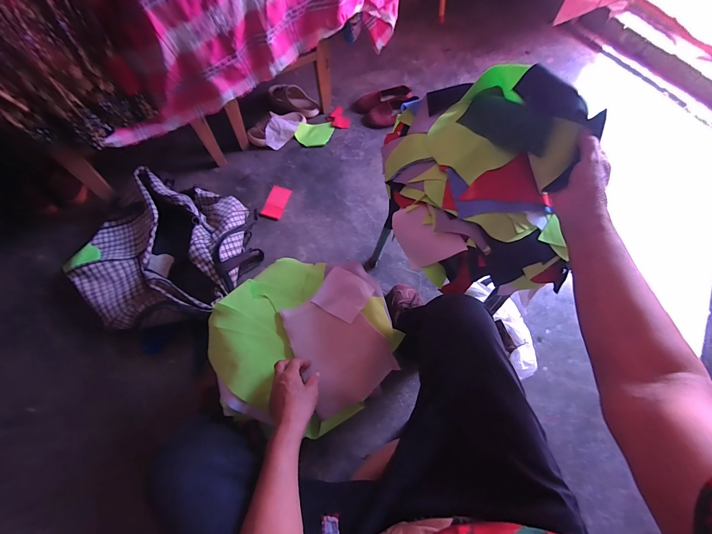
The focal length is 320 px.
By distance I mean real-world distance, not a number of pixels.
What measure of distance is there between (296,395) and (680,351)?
430 mm

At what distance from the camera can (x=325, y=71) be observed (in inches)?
40.83

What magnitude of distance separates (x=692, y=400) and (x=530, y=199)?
292 mm

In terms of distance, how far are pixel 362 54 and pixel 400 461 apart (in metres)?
1.387

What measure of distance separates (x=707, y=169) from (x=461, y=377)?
1.674m

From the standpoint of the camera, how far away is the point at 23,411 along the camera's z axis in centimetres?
65.5

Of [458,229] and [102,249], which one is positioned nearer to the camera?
[458,229]

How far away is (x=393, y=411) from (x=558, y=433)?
1.377 feet

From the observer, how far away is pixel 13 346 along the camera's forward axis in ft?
2.228

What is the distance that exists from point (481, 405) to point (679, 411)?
7.86 inches

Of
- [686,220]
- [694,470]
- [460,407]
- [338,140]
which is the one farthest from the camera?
[686,220]

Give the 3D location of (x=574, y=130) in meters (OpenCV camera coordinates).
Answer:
(0.280, -0.175, 0.406)

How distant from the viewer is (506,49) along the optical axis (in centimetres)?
137.9

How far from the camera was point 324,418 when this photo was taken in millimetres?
538

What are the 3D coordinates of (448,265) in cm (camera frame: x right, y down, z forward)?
(14.6, -0.2, 49.7)

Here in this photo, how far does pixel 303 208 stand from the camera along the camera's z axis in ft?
3.300

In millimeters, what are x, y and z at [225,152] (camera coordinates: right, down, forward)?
(-425, -373, 1032)

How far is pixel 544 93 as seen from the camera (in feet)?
1.361

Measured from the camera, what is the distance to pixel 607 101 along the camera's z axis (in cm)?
144.4

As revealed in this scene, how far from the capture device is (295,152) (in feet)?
3.567

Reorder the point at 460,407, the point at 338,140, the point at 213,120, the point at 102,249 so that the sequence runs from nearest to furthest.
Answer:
the point at 460,407
the point at 102,249
the point at 213,120
the point at 338,140

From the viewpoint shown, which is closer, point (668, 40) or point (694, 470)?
point (694, 470)
